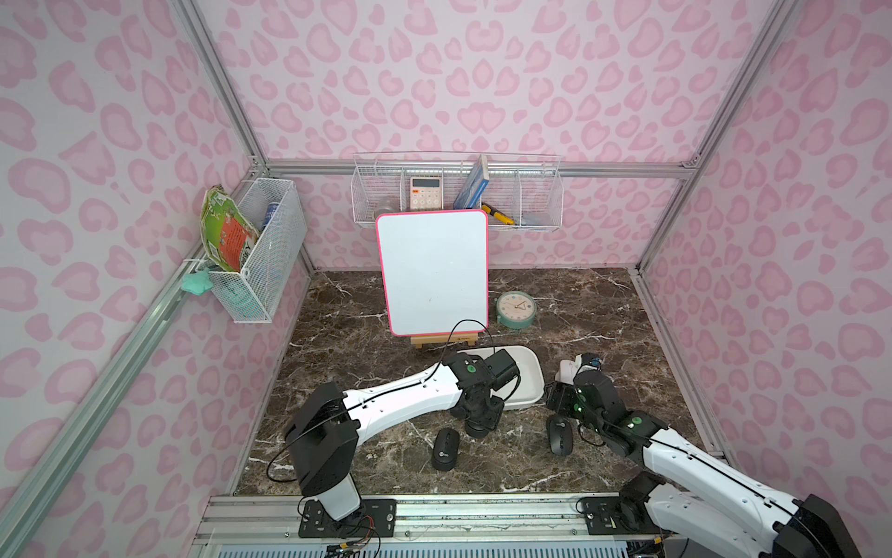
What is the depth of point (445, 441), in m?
0.835
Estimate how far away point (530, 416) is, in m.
0.897
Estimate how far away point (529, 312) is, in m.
1.075
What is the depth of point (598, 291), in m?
1.167
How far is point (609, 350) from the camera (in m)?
1.018
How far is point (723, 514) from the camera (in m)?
0.487
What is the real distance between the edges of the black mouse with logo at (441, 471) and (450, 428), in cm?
9.6
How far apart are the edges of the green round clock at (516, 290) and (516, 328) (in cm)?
12.5
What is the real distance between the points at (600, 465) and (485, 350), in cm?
38.3
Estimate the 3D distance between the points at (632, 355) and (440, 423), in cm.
58.5
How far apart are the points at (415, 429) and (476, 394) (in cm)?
37.2
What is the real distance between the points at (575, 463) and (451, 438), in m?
0.300
